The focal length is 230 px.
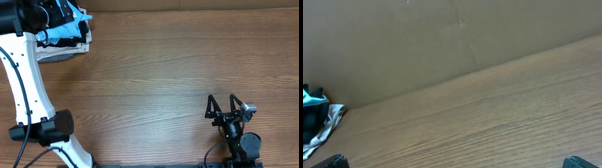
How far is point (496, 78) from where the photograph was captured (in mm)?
561

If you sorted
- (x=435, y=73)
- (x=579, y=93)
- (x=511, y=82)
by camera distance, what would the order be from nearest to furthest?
(x=579, y=93), (x=511, y=82), (x=435, y=73)

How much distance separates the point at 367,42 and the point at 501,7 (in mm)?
380

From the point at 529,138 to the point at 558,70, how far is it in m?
0.207

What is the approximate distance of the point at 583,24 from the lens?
0.554 metres

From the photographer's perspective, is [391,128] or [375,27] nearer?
[391,128]

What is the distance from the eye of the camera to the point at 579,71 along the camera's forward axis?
0.447 meters

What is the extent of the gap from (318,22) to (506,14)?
51.7cm

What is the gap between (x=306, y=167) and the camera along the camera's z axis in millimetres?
552

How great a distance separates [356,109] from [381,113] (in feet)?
0.544

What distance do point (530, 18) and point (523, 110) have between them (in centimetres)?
26.9

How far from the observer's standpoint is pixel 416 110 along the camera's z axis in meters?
0.583

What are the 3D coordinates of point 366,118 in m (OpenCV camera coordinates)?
(-0.253, 0.102, 0.669)

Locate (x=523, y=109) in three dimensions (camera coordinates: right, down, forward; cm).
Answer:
(13.2, 4.7, 41.6)

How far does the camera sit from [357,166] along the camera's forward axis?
467 mm

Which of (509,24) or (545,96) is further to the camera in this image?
(509,24)

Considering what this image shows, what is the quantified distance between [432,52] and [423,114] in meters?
0.186

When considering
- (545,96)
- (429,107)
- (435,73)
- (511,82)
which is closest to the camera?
(545,96)

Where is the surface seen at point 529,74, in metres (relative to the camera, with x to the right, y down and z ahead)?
(0.177, -0.022, 0.519)

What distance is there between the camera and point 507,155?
336mm

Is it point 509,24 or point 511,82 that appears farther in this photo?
point 509,24

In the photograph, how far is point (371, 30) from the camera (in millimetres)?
630

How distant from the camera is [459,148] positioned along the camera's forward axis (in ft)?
1.285
